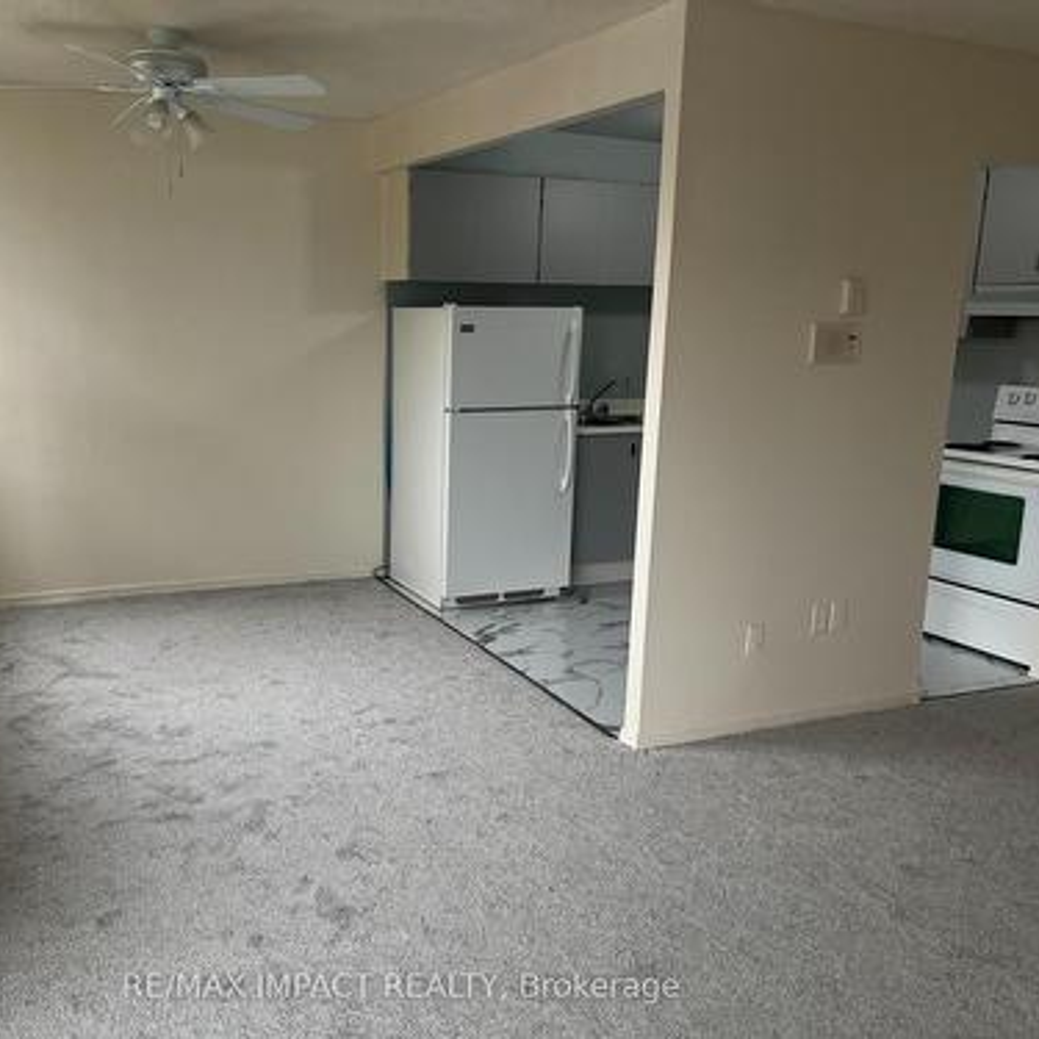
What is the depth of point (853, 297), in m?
3.602
